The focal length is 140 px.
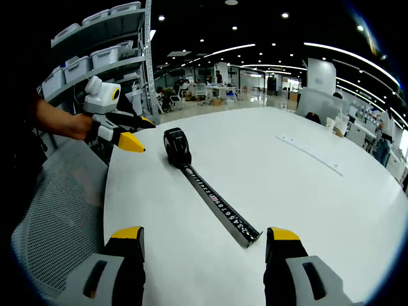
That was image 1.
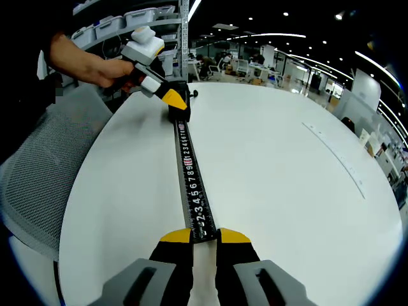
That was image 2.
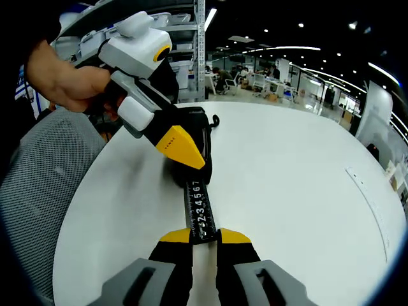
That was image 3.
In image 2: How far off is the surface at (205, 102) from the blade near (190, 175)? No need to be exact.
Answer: about 28 centimetres
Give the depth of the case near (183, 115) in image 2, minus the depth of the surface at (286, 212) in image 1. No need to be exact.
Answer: 6 centimetres
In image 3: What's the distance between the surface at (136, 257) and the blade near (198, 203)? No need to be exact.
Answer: about 9 centimetres
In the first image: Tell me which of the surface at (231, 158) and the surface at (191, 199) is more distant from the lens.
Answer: the surface at (231, 158)
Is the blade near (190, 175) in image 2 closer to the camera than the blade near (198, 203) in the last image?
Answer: no
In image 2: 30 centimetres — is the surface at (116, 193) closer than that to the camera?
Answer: yes
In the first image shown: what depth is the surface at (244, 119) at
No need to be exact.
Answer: about 65 centimetres
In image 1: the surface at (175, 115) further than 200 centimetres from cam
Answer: yes
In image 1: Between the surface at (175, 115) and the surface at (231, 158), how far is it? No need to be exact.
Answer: about 343 centimetres
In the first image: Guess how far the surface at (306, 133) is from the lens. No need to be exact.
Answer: about 52 centimetres
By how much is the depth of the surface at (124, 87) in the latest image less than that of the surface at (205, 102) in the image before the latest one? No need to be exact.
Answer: 27 centimetres
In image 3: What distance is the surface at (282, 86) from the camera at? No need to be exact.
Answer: about 346 centimetres
